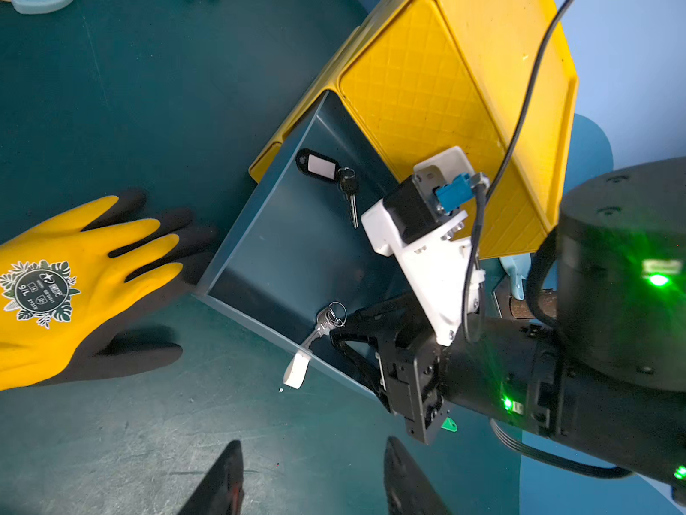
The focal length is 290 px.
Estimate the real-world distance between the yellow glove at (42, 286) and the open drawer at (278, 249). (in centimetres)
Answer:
Close to 16.1 centimetres.
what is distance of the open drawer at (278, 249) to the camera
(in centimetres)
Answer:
About 22.9 centimetres.
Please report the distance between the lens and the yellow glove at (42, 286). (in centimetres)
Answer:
About 17.2 centimetres.
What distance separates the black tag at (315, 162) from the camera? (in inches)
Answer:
9.6 inches, roughly.
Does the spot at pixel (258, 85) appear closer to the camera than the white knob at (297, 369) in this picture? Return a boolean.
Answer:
false
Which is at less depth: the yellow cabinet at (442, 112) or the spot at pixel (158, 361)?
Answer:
It looks like the yellow cabinet at (442, 112) is nearer.
